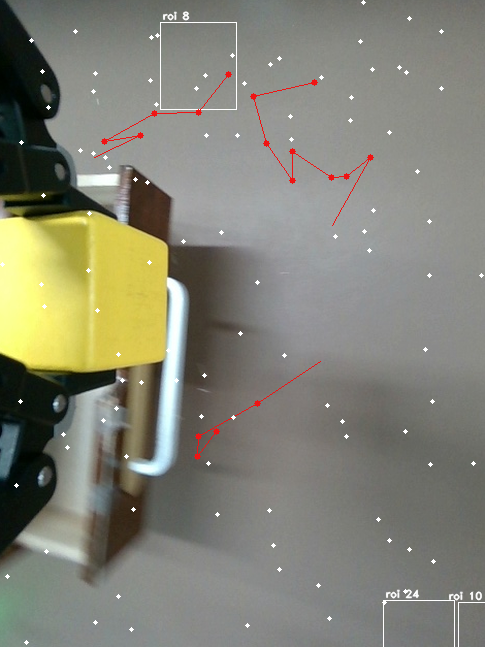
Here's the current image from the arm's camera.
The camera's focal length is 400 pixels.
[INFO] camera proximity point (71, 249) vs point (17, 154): Point (17, 154)
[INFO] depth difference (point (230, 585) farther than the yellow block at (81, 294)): 344 millimeters
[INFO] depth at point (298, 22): 467 millimeters
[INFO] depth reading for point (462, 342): 403 millimeters
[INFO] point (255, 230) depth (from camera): 473 millimeters
